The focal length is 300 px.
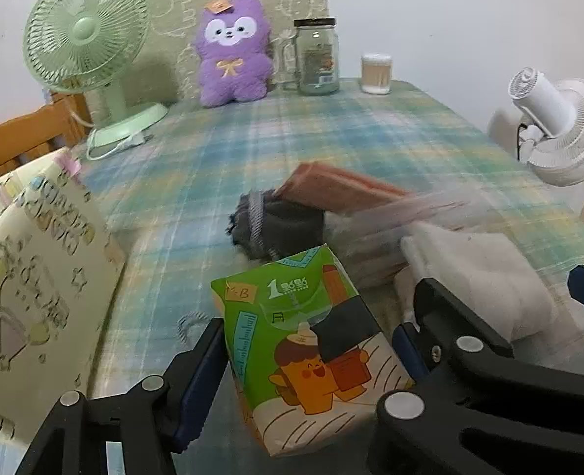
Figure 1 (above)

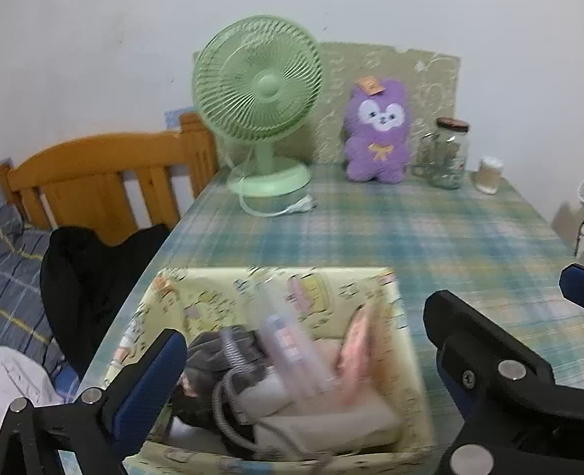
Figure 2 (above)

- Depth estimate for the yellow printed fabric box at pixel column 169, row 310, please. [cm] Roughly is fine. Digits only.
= 24
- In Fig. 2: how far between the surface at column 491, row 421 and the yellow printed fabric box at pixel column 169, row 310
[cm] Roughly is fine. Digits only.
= 24
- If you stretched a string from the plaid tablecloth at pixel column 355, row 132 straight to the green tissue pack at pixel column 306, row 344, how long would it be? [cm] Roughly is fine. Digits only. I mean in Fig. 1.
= 30
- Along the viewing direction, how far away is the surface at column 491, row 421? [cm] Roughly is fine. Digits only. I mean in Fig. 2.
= 4
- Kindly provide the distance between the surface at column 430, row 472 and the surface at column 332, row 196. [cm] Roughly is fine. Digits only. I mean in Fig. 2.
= 46
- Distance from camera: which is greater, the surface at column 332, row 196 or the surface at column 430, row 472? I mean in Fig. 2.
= surface at column 332, row 196
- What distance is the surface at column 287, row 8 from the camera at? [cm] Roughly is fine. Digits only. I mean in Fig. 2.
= 50
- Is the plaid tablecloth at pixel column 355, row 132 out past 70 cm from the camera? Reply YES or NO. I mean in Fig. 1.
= NO
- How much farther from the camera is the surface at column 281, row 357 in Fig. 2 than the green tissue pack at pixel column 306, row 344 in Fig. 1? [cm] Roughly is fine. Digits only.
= 9
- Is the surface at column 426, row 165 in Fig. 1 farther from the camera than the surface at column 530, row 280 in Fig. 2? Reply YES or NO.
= NO
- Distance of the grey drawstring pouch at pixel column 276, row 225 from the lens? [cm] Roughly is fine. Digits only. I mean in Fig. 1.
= 17
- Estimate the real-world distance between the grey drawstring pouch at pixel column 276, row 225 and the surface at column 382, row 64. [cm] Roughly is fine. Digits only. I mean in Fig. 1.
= 43
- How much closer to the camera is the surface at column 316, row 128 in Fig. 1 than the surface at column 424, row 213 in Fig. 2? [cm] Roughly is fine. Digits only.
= 13
